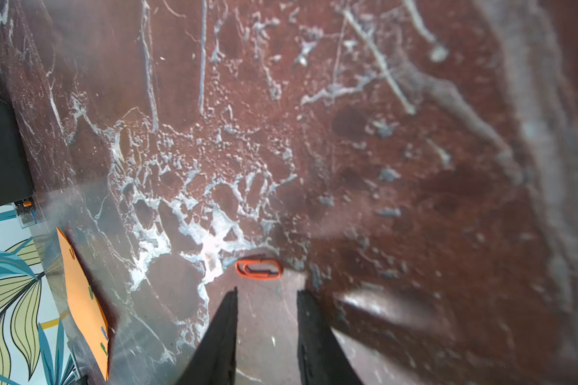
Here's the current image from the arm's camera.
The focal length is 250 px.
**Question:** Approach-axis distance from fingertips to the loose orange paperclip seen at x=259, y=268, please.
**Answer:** 16 mm

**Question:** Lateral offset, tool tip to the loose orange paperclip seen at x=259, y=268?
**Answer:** left: 4 mm

